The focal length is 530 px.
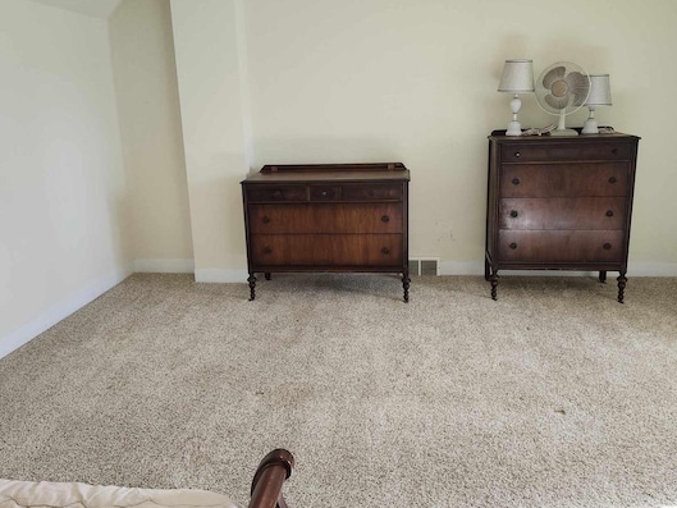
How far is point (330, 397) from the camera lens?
2414 millimetres

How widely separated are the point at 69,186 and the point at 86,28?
1.10 m

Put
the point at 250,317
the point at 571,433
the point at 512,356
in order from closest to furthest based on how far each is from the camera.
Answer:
the point at 571,433
the point at 512,356
the point at 250,317

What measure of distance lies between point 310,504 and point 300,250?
1.99 m

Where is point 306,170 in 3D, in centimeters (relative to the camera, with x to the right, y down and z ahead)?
(-23, -60, 386)

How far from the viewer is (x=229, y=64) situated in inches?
143

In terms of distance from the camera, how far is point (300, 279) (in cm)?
404

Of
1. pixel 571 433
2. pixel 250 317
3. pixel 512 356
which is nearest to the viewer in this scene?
pixel 571 433

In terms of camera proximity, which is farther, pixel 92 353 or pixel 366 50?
pixel 366 50

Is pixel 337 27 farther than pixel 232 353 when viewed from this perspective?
Yes

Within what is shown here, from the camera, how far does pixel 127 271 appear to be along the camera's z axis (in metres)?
4.24

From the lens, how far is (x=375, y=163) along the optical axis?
3.86 metres

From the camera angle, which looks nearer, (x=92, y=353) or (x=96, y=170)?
(x=92, y=353)

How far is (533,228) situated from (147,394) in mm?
2434

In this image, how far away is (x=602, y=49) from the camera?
349cm

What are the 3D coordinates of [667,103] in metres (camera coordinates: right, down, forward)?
(2.21, -1.02, 3.52)

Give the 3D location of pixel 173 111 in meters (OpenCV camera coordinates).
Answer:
(-1.22, -1.05, 3.96)

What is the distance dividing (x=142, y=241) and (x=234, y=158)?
43.7 inches

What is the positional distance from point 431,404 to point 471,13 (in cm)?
263

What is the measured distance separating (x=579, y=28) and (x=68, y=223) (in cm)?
360

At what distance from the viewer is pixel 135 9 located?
150 inches

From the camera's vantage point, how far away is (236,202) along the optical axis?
3.90m

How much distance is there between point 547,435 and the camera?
2080mm
